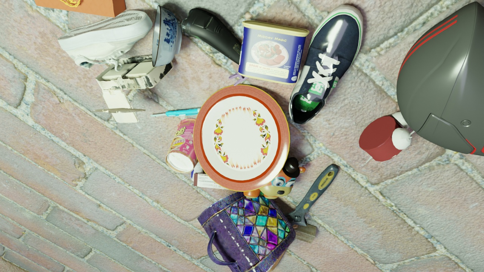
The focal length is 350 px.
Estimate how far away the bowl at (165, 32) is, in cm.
65.6
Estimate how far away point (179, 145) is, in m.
0.787
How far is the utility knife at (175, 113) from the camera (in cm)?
83.8
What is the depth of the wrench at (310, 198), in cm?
89.8
